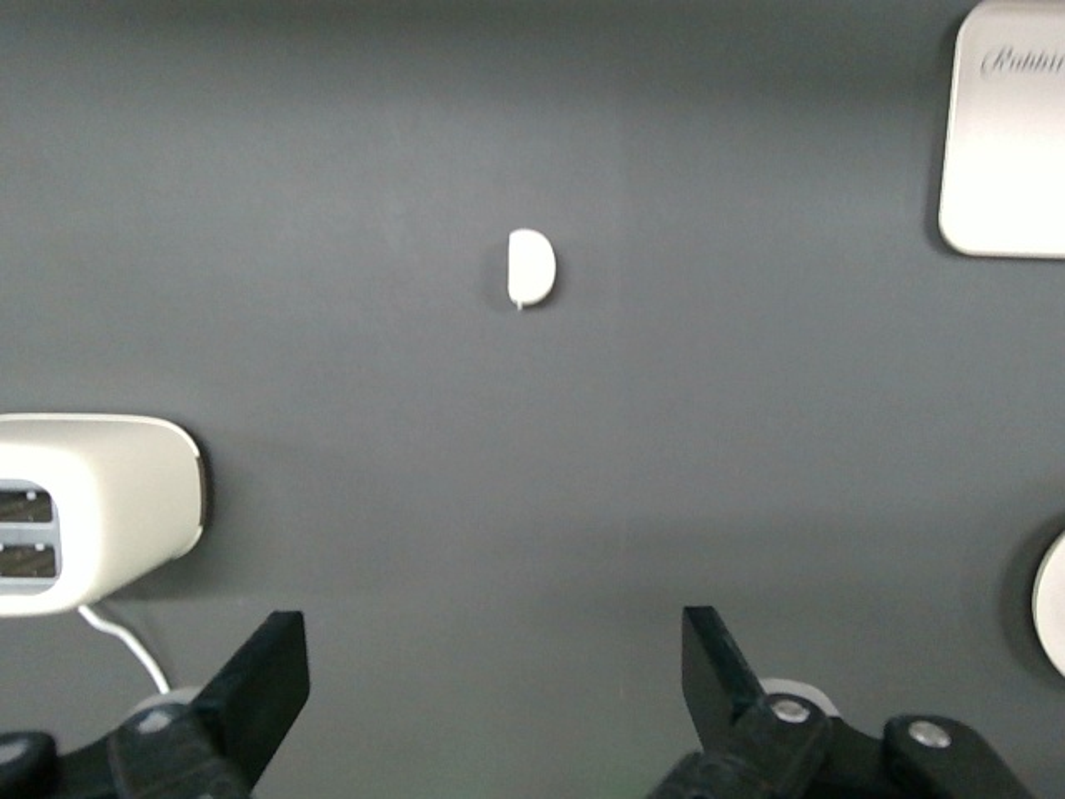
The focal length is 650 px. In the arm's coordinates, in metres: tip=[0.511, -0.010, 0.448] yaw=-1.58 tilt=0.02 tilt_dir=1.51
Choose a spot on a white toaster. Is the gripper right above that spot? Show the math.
White toaster: at (92, 508)
Going straight down, the gripper lands at: (536, 429)
Gap right in the picture ≈ -0.327 m
Gap up in the picture ≈ -0.035 m
Picture right, in the arm's axes = (cos(yaw), sin(yaw)) = (cos(-1.58), sin(-1.58)) = (-0.009, -1.000)
Picture up, in the arm's axes = (-sin(yaw), cos(yaw)) = (1.000, -0.009)
Move = gap right × picture right + gap up × picture up = -0.327 × (-0.009, -1.000) + (-0.035) × (1.000, -0.009) = (-0.032, 0.327) m
Target = tip + move = (0.511, -0.010) + (-0.032, 0.327) = (0.479, 0.317) m
Distance to move = √((-0.032)² + 0.327²) = 0.329 m
Lined up (within 0.02 m)? 0.329 ≥ 0.02, so no
